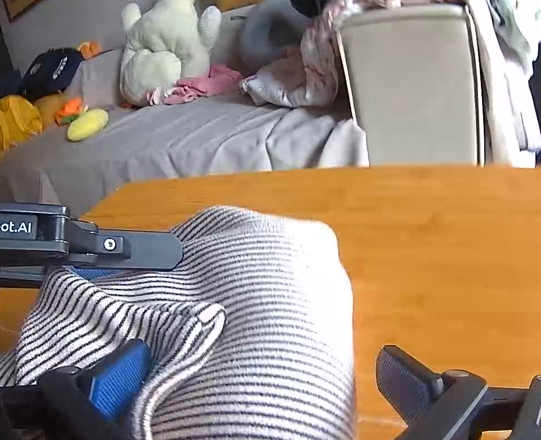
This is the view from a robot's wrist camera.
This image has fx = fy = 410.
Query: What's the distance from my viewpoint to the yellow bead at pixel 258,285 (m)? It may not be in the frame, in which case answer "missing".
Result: missing
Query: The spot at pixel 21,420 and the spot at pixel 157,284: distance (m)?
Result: About 0.09 meters apart.
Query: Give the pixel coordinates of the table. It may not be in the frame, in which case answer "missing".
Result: 508,254
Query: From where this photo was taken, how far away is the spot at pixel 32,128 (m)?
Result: Somewhere near 1.75 meters.
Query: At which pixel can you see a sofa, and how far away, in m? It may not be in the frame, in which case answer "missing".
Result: 175,143, 0.99 meters
